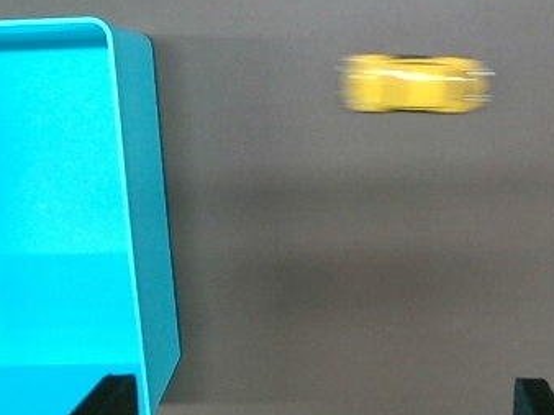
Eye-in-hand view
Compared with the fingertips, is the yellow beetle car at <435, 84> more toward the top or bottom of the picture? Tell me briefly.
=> The yellow beetle car at <435, 84> is nearer the top of the picture than the fingertips.
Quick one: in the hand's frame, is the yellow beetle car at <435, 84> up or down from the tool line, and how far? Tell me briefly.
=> Go 8.3 cm up.
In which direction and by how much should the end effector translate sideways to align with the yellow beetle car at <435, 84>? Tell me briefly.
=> It's 6.4 cm right.
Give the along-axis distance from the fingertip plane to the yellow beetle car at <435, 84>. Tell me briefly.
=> 36.5 cm in the pointing direction.
